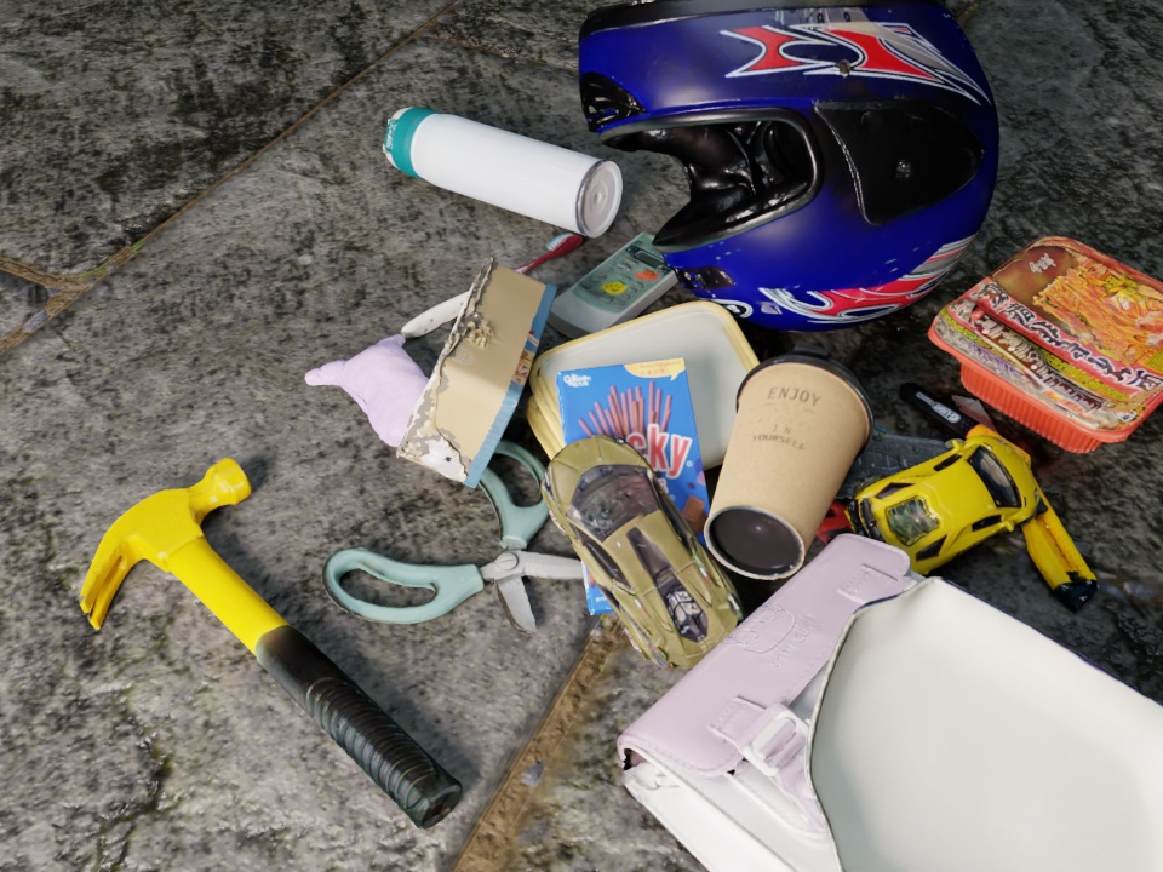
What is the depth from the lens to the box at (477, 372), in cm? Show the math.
Edge pixels: (524, 275), (438, 473)
Real size across the line of sight ~ 15.0 cm
Apparent size = sqrt((524 - 438)**2 + (473 - 275)**2) = 216 px
Focal length ~ 1110 px
Depth = focal length * real size / apparent size = 1110 * 15.0 / 216 = 77.1 cm
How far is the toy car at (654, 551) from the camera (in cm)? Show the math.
Edge pixels: (562, 447), (706, 654)
Real size across the line of sight ~ 15.2 cm
Apparent size = sqrt((706 - 562)**2 + (654 - 447)**2) = 252 px
Depth = focal length * real size / apparent size = 1110 * 15.2 / 252 = 67.0 cm
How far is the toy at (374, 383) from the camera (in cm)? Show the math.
Edge pixels: (306, 373), (400, 444)
Real size across the line of sight ~ 8.5 cm
Apparent size = sqrt((400 - 306)**2 + (444 - 373)**2) = 118 px
Depth = focal length * real size / apparent size = 1110 * 8.5 / 118 = 80.0 cm
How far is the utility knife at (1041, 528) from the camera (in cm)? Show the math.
Edge pixels: (955, 394), (1083, 606)
Real size across the line of sight ~ 17.4 cm
Apparent size = sqrt((1083 - 955)**2 + (606 - 394)**2) = 248 px
Depth = focal length * real size / apparent size = 1110 * 17.4 / 248 = 77.9 cm
